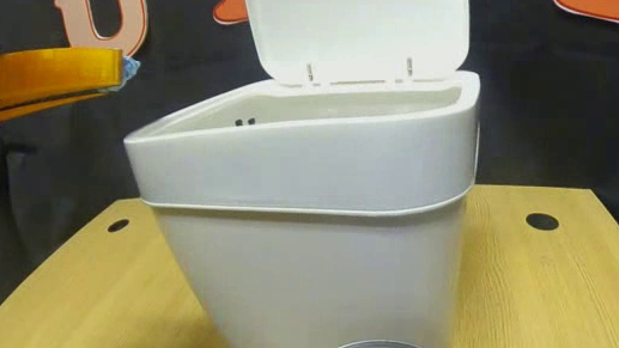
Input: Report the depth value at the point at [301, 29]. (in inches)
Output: About 13.5 inches from the camera.
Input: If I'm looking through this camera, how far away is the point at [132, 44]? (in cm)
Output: Its depth is about 69.4 centimetres.
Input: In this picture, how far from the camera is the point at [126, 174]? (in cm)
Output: That's 81.6 centimetres.
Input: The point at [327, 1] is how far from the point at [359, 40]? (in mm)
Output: Somewhere around 51 millimetres.
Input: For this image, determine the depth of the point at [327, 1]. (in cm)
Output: Close to 32.3 centimetres.
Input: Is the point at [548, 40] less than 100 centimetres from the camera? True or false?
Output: True.
